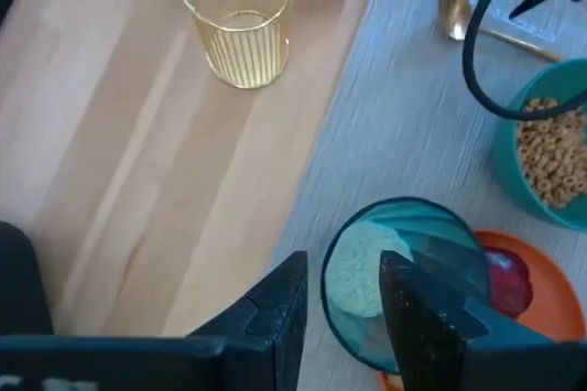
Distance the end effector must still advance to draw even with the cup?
218 mm
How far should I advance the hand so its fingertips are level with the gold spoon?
302 mm
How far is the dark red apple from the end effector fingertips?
235 mm
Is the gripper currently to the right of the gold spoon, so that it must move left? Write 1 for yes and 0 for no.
0
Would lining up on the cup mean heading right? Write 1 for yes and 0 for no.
0
